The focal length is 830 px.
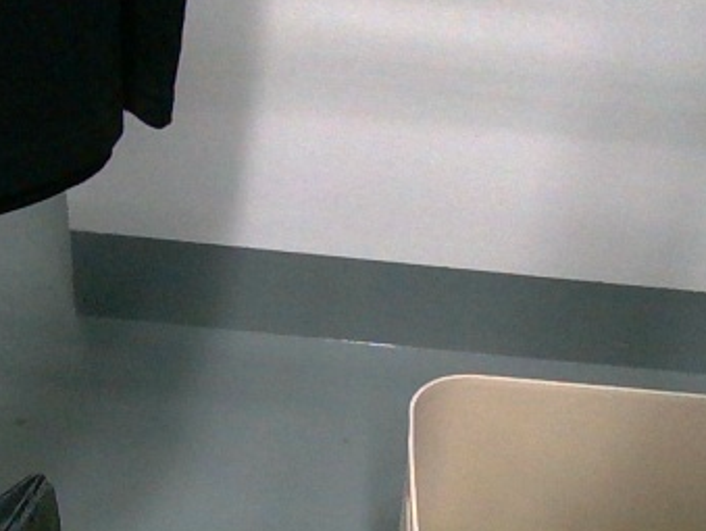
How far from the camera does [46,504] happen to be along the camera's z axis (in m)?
0.09

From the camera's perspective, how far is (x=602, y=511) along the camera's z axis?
666 millimetres

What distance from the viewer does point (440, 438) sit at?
61.5 centimetres

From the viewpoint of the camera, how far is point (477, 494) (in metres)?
0.66

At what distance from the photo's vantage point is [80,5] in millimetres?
376

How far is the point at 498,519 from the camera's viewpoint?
0.67m

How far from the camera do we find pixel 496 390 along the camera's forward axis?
0.61m

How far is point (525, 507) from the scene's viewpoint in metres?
0.66
